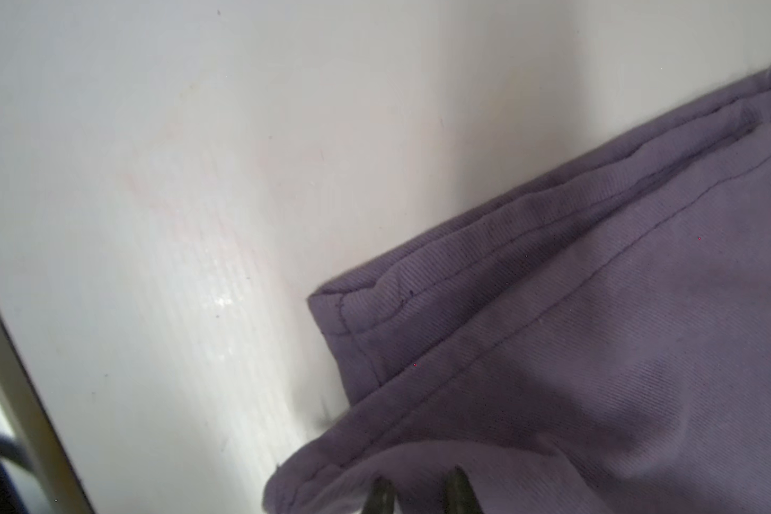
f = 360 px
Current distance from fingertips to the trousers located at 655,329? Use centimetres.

Estimated at 10.4 centimetres.

